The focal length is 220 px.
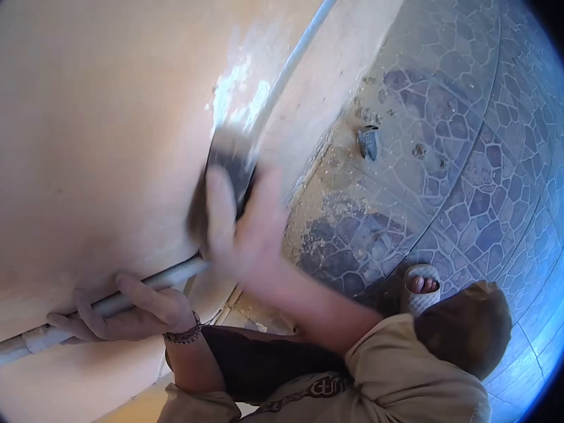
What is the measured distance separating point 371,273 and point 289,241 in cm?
22.9

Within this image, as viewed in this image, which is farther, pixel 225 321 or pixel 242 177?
pixel 225 321

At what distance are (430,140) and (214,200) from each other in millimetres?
459

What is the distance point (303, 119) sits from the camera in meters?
0.304

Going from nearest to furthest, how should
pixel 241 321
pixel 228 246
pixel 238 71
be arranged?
1. pixel 238 71
2. pixel 228 246
3. pixel 241 321

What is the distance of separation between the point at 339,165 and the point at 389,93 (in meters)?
0.214

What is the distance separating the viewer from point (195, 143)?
6.11 inches

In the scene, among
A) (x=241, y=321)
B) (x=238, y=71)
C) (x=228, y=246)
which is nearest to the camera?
(x=238, y=71)

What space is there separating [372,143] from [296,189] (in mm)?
206

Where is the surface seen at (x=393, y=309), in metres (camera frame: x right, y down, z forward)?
(0.304, 0.262, 0.483)

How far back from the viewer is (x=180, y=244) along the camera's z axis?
0.229 m

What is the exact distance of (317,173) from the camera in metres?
0.496

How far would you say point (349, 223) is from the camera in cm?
49.1

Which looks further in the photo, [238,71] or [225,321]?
[225,321]

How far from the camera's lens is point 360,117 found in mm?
427

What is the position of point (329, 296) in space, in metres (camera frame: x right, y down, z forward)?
(0.061, 0.105, 0.252)

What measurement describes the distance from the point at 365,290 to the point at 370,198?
0.767ft

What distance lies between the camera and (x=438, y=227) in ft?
1.318

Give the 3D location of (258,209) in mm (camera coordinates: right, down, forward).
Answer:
(-19, -2, 173)

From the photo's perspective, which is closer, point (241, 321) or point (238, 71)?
point (238, 71)

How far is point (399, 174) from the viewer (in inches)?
16.57

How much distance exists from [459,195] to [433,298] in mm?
241

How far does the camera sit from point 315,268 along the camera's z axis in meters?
0.546
